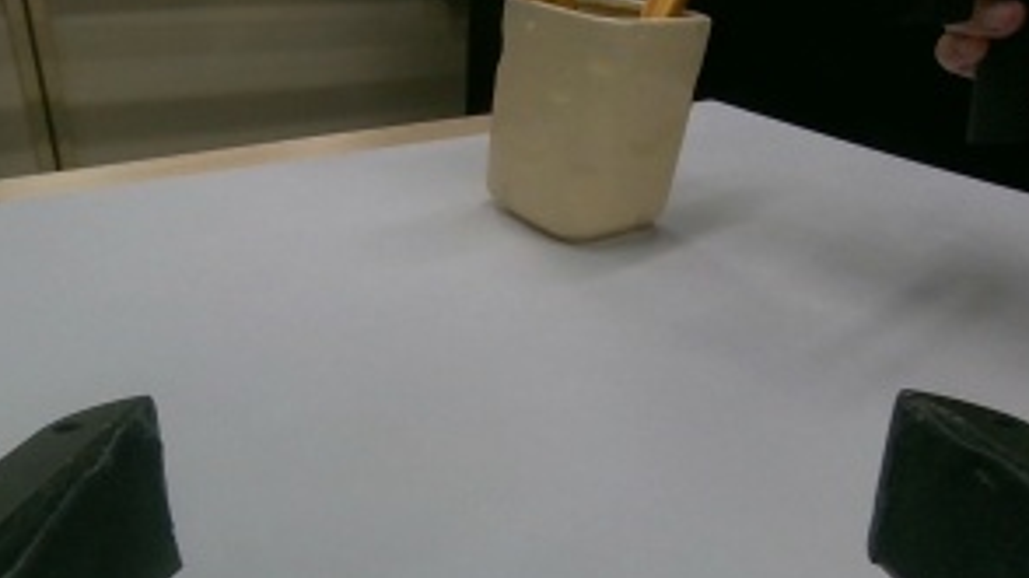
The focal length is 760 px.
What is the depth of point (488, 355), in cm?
29.8
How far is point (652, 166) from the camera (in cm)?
38.9
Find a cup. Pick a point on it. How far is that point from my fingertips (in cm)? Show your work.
Where the fingertips would meet: at (510, 426), depth ≈ 11.4 cm
Cup: at (600, 68), depth ≈ 34.4 cm
Ahead = object depth - fingertip depth = 34.4 - 11.4 = 23.0 cm
Right of the fingertips ≈ 6.1 cm
Down from the fingertips ≈ -14.7 cm
Distance = sqrt(ahead^2 + right^2 + down^2) = sqrt(23.0^2 + 6.1^2 + (-14.7)^2) = 28.0 cm
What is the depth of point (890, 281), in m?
0.389
